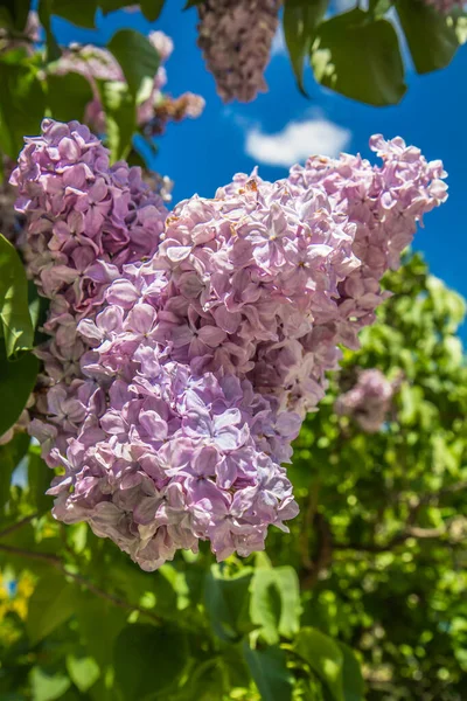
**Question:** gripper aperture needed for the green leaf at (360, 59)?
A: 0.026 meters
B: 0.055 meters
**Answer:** B

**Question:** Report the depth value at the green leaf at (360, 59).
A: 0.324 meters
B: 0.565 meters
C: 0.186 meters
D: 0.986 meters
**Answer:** B

